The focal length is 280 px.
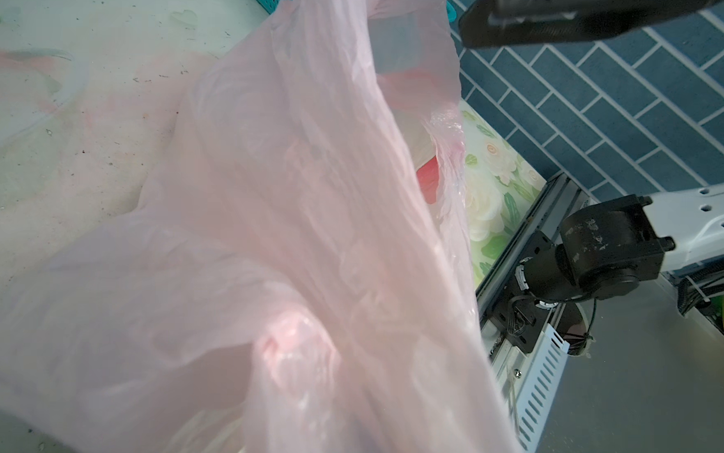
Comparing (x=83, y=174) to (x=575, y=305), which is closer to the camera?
(x=83, y=174)

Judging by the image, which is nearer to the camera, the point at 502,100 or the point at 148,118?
the point at 148,118

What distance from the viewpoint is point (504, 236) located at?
1.444 ft

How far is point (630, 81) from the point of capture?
0.483 metres

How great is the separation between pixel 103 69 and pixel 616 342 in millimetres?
778

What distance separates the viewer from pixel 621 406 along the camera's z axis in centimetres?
37.2

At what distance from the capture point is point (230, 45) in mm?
416

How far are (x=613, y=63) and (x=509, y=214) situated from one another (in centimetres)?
29.3

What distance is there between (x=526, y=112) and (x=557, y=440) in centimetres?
54.5

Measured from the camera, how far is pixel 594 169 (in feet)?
1.846

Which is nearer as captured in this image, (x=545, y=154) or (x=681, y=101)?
(x=681, y=101)

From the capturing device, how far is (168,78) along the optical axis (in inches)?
13.82

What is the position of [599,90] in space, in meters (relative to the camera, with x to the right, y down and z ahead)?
(0.420, -0.224, 0.510)

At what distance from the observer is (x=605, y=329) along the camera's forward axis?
43.0cm

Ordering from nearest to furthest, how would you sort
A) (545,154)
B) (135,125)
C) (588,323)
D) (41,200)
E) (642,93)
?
(41,200) < (135,125) < (588,323) < (642,93) < (545,154)

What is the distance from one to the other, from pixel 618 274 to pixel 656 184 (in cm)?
37.8

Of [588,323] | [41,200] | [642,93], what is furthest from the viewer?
[642,93]

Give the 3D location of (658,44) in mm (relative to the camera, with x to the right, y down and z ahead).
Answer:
(450, -257, 445)

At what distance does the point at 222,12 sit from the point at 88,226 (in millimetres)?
369

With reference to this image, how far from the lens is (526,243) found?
445 millimetres

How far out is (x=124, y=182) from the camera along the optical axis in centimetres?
27.5

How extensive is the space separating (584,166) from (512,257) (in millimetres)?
311

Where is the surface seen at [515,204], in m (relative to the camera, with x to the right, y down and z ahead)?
(0.267, -0.034, 0.490)
